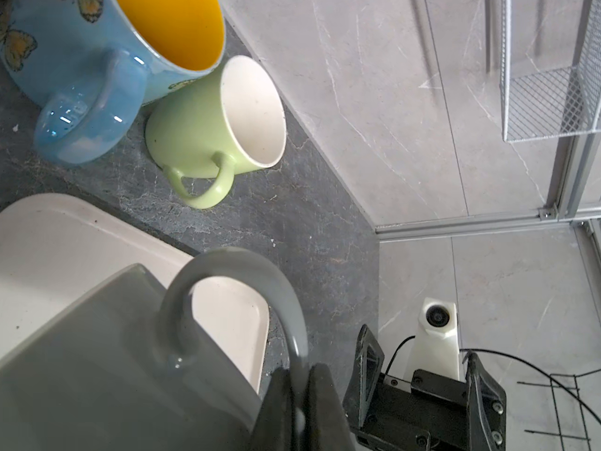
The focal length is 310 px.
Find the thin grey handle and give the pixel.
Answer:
[242,263]

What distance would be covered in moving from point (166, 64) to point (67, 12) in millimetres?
49

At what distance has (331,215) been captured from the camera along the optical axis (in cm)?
60.5

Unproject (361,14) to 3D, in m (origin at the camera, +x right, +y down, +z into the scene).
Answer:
(0.080, -0.258, 0.397)

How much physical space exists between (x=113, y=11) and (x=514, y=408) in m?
0.839

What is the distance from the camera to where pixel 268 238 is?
422mm

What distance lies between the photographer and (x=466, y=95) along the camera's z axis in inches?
19.07

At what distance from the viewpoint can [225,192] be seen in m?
0.227

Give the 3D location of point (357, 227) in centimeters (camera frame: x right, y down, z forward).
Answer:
(13.3, 0.1, 73.0)

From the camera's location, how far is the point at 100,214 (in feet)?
0.740

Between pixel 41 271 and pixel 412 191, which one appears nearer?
pixel 41 271

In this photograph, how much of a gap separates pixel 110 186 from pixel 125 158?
0.028 meters

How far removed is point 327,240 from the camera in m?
0.580

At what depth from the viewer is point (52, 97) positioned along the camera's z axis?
0.188m

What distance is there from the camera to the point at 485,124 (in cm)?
53.0

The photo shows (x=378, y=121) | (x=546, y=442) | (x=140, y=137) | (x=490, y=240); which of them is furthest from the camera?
(x=490, y=240)

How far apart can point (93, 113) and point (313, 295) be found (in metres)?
0.417

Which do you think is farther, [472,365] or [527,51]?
[527,51]
